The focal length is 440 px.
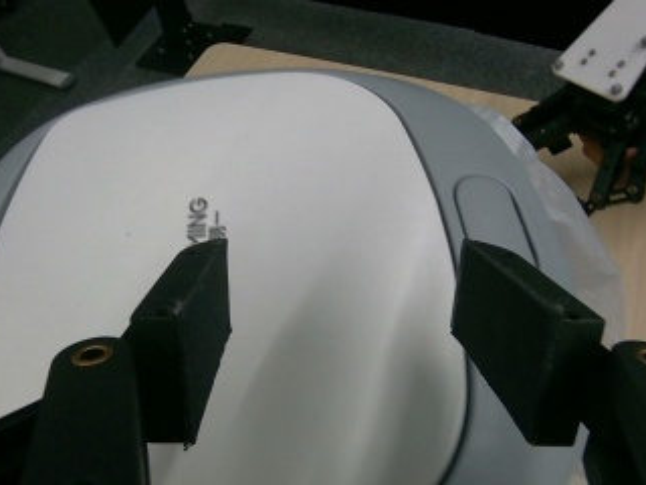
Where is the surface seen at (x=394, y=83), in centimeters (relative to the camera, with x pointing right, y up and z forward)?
(2.9, 6.6, 18.3)

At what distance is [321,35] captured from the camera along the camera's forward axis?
166.8cm

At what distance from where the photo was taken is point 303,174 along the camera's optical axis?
0.157 metres

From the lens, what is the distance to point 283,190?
0.154 meters

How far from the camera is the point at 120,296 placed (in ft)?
0.453

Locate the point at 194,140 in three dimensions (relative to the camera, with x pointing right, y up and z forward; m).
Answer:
(-0.050, 0.040, 0.168)

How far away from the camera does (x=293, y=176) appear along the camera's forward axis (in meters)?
0.157

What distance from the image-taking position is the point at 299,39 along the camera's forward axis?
5.465 ft

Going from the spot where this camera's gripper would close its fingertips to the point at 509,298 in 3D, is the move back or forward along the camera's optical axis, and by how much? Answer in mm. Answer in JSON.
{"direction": "back", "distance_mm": 34}

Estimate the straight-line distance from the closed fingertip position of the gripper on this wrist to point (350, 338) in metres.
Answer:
0.025

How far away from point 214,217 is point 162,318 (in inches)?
3.45

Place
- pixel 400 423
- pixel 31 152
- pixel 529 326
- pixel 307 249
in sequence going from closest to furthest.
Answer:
pixel 529 326
pixel 400 423
pixel 307 249
pixel 31 152

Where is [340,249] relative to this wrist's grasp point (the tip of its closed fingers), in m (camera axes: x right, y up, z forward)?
(0.001, 0.005, 0.027)

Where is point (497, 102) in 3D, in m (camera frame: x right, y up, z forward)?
(0.202, 0.163, 0.515)

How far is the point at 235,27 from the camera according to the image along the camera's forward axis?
1737 millimetres

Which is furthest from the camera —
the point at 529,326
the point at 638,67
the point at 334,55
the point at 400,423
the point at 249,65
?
the point at 334,55

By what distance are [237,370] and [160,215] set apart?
63mm

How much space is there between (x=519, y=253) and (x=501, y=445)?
0.057 metres

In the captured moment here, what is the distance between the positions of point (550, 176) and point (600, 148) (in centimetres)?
23.0

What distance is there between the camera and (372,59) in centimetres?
157.5

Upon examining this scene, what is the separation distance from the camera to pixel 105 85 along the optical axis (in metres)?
1.630

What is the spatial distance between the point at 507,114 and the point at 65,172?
0.475m

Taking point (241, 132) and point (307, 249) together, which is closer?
point (307, 249)

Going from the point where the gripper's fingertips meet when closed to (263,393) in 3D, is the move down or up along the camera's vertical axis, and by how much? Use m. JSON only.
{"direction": "down", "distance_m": 0.035}

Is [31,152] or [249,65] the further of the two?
[249,65]

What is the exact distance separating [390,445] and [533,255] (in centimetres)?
7.2

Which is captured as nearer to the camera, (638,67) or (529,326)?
(529,326)
